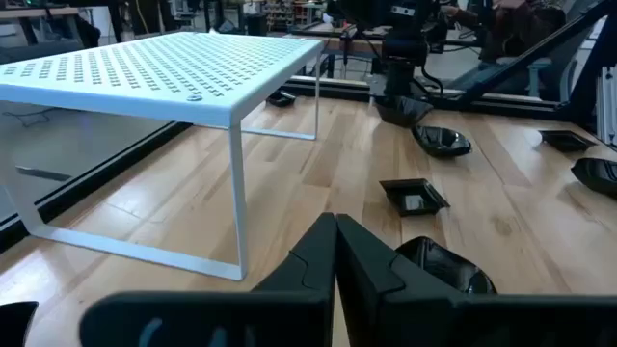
1. Considering only the vertical axis of the image, is the dark plate at (x=444, y=144) down or up from the square black mini plate at (x=415, y=198)?
up
2. Horizontally in the image, which side of the gripper is the square black mini plate at (x=415, y=198) on?
right
3. Determine whether the gripper lies to the right or left of the dark plate at (x=444, y=144) in image coordinates.
left
4. Is 300 millimeters forward too far, in the sense that the gripper's fingertips would go past the dark plate at (x=444, y=144)? Return a boolean.
false
